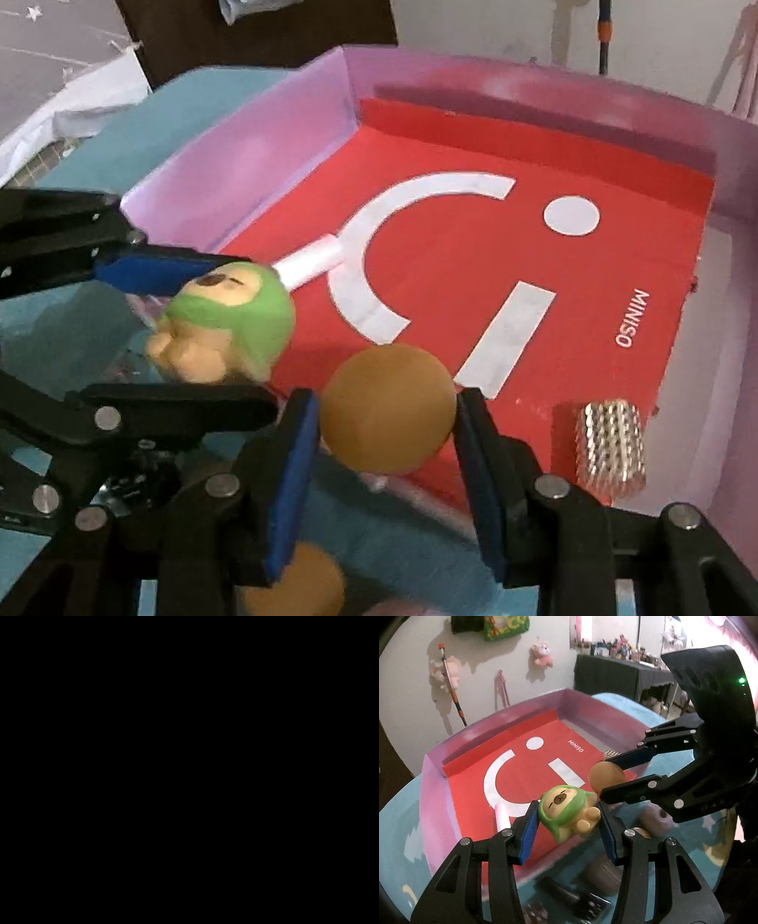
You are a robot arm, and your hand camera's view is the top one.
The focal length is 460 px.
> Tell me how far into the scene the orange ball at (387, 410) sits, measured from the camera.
4.5 inches
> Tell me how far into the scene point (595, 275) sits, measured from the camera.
8.3 inches
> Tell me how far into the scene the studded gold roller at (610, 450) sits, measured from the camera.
5.3 inches
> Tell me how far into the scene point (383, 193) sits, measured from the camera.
11.2 inches
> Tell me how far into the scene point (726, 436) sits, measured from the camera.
5.8 inches
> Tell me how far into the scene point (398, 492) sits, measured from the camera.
5.2 inches
